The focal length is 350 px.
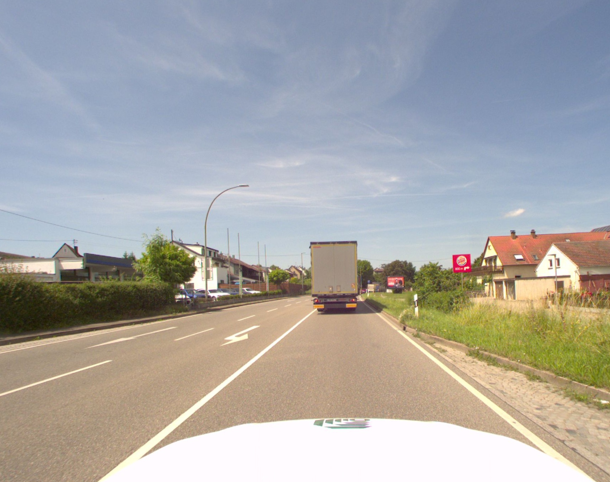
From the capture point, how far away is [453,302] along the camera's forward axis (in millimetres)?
16528

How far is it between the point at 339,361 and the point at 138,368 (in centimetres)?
391

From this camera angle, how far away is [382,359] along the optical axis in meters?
6.83

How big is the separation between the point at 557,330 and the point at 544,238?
2125 inches

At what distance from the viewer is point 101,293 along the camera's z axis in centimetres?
1689

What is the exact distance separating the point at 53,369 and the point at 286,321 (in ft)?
30.7

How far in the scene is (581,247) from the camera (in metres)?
36.7

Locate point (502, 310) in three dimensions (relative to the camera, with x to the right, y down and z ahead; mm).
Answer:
(5729, 1951, 9340)

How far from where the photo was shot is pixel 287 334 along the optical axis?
36.6 feet

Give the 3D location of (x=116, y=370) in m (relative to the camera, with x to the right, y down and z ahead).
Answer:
(-3.58, 2.47, 6.71)

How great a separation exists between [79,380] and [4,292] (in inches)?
370

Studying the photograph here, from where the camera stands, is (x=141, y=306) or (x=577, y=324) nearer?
(x=577, y=324)

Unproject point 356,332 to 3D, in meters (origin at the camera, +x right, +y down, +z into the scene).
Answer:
(1.74, 3.00, 11.11)

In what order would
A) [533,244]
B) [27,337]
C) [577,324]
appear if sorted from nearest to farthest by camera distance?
[577,324], [27,337], [533,244]

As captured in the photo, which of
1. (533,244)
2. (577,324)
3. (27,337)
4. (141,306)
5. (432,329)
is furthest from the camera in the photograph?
(533,244)

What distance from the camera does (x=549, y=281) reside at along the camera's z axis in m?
35.2

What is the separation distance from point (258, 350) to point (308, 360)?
1.78 m

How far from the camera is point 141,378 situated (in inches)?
235

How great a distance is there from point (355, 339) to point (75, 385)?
658cm

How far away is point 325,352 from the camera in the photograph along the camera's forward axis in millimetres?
7810

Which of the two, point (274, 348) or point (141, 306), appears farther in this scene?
point (141, 306)

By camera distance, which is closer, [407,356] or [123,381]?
[123,381]

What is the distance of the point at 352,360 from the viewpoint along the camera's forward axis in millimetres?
6882
